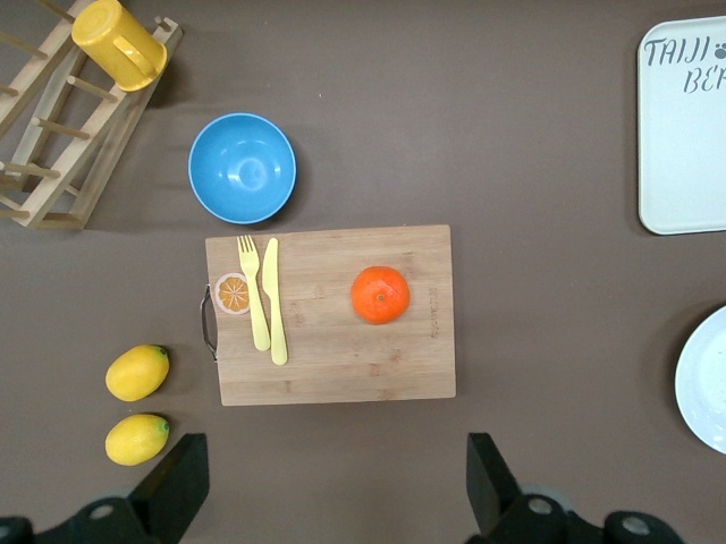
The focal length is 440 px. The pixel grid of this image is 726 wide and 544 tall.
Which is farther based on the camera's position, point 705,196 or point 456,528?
point 456,528

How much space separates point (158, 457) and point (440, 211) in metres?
0.543

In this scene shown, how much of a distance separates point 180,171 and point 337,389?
14.51 inches

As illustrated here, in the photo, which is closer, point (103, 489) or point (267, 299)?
point (267, 299)

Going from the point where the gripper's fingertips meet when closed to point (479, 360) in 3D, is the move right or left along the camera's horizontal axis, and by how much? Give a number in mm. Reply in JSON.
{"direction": "right", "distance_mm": 167}

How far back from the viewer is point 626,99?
567 millimetres

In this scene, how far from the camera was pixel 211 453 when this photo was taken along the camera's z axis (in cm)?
64.0

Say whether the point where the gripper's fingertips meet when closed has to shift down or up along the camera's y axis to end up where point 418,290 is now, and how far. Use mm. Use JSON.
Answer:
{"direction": "up", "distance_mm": 44}

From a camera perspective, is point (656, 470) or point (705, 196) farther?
point (656, 470)

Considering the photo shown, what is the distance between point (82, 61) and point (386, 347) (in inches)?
21.87

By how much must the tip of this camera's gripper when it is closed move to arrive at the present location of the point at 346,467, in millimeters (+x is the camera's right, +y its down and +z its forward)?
(-19, 213, 469)

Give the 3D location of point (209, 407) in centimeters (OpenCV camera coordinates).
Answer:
(-22.7, 18.9, 63.2)

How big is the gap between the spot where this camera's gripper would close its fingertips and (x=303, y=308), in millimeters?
441

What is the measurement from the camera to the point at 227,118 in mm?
549

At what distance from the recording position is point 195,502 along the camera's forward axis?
14.1 centimetres

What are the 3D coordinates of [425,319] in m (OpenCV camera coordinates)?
(0.080, 0.057, 0.594)

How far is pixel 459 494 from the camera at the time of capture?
630 millimetres

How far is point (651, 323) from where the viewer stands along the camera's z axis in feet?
1.954

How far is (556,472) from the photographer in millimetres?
621

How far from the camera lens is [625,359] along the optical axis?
0.602 metres

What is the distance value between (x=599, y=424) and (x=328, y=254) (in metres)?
0.447

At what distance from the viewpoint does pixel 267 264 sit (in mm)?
590

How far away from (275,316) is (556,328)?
385mm

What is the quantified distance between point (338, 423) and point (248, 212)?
1.047ft

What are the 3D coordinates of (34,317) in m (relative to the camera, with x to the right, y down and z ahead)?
(-0.480, 0.059, 0.630)
